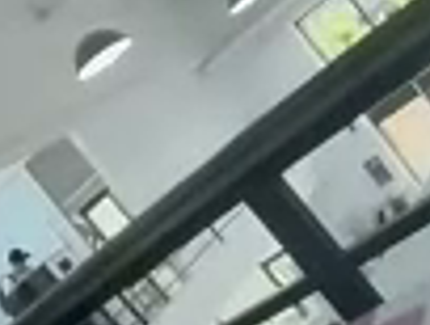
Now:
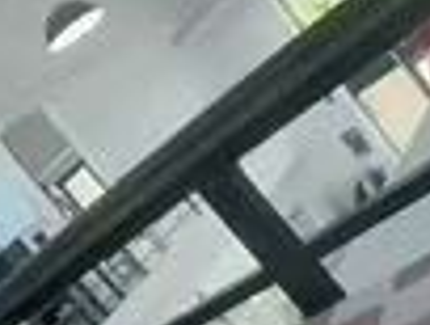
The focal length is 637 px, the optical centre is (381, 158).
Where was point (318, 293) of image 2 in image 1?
[357, 299]
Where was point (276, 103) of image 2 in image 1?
[312, 123]
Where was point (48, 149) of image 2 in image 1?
[73, 177]
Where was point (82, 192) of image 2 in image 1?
[105, 220]
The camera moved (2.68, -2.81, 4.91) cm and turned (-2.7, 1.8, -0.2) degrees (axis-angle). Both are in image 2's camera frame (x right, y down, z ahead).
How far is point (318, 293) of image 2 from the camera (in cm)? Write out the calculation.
Same point in image 1: (357, 299)
Lens distortion: small
Corrected for the turn = (357, 299) rotated by (2.7, -1.8, 0.2) degrees = (337, 268)
Disparity in y = 268 - 293 = -25 px
Pixels from centre = 268 - 158 = 110 px
Depth = (focal length * move down - pixels from centre * move ahead) / disparity = (637 * (-2.81) - 110 * 4.91) / (-25) = (-1789.97 - 540.1) / (-25) = -2330.07 / (-25) = 93.2 cm
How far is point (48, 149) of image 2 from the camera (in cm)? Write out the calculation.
Same point in image 1: (73, 177)
Lens distortion: too large to triangulate
Estimated depth ~ 544.3 cm
